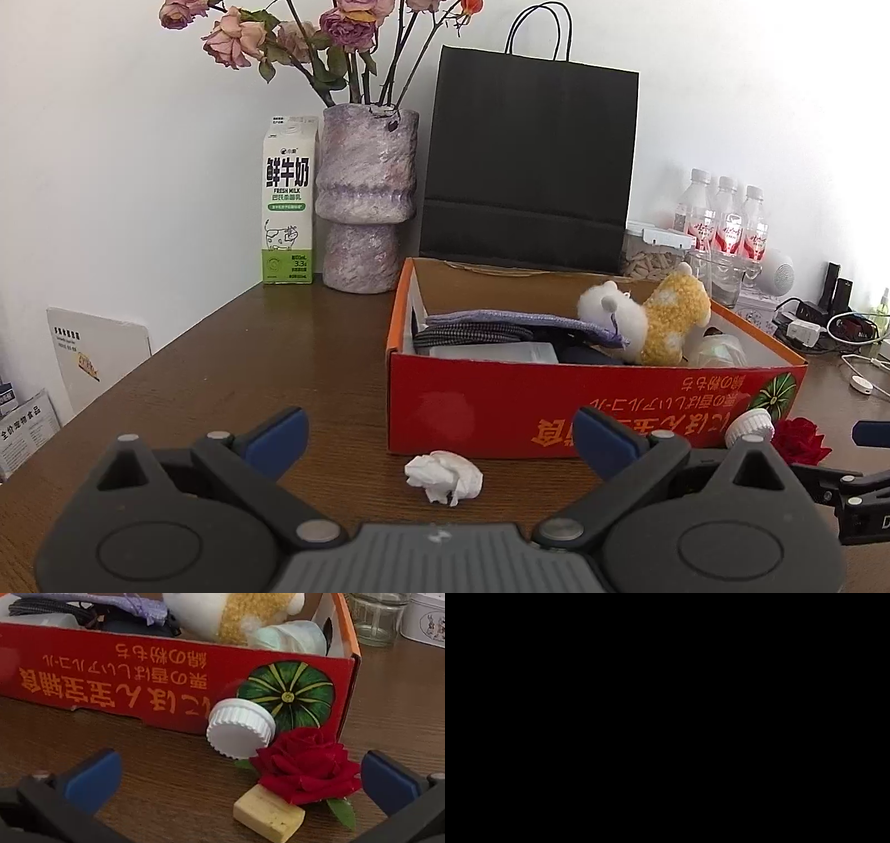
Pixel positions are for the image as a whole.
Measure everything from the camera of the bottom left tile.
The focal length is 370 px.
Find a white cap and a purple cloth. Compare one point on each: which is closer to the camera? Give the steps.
White cap: at (240, 727), depth ~ 20.9 cm
Purple cloth: at (93, 600), depth ~ 28.7 cm
Depths: 20.9 < 28.7
Closer to the camera: white cap
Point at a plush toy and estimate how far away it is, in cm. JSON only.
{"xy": [236, 603], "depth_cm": 32.7}
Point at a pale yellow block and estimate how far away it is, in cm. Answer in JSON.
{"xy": [270, 814], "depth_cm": 17.4}
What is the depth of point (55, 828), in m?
0.063
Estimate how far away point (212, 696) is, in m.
0.228
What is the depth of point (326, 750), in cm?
18.5
